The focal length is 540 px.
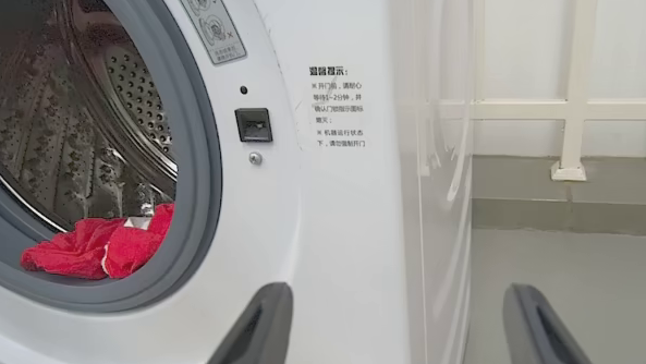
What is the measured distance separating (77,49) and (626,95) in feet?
3.47

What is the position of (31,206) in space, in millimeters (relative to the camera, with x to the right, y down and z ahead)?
(-296, 27, 575)

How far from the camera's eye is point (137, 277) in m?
0.44

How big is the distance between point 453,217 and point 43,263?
38.6cm

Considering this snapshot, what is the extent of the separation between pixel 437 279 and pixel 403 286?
0.385ft

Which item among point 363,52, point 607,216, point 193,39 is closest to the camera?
point 363,52

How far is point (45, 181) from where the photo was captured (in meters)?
0.72

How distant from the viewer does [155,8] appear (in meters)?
0.35

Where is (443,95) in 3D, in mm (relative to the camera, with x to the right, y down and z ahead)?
(99, -71, 444)

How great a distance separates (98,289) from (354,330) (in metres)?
0.24

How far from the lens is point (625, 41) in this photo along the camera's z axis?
3.645 ft

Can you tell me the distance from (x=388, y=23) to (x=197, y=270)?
24.2cm

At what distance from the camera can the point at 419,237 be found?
369 mm

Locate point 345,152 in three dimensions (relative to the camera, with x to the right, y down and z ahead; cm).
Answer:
(1.3, -1.7, 31.9)

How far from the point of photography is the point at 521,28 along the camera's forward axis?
3.838 feet

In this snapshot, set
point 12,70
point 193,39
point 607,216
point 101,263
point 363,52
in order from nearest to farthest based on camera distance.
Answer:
point 363,52 < point 193,39 < point 101,263 < point 12,70 < point 607,216

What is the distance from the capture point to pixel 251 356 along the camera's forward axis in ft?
0.28

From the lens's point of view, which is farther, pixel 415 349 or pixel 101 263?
pixel 101 263

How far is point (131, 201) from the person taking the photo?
787 mm

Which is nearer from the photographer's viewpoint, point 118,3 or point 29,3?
point 118,3

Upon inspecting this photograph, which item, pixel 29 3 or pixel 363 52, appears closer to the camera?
pixel 363 52

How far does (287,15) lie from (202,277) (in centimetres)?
21.6

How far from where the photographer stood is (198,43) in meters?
0.35
